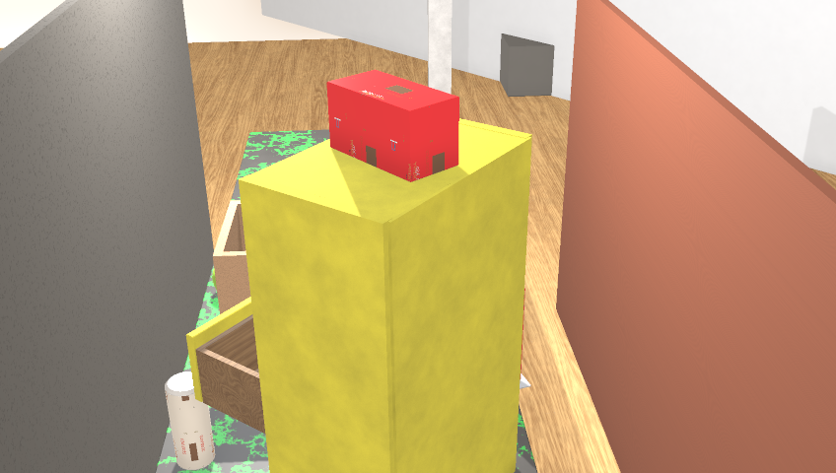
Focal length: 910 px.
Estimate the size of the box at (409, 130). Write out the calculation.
True size ≈ 15.0 cm
Endpoints: (329, 105), (457, 146)
Apparent size = √((457 - 329)² + (146 - 105)²) = 134 px
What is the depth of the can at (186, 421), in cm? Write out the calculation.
True size ≈ 5.1 cm
Endpoints: (170, 424), (209, 417)
Apparent size = √((209 - 170)² + (424 - 417)²) = 40 px
Depth = focal length × true size / apparent size = 910 × 5.1 / 40 = 116.0 cm
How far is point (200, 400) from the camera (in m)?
1.17
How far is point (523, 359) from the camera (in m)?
2.56
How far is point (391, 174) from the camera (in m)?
0.93
